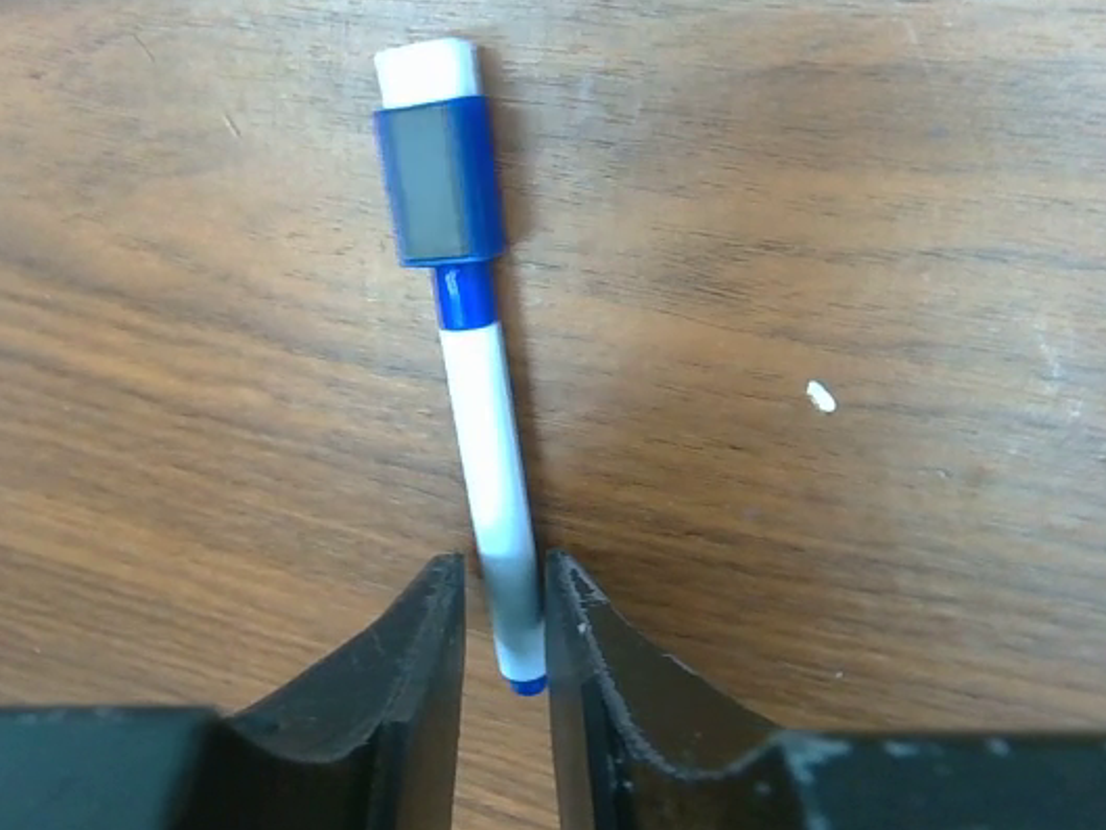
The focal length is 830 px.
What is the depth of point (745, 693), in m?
0.150
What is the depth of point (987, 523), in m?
0.124
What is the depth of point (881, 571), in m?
0.133
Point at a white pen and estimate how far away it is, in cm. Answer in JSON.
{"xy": [435, 139], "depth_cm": 11.4}
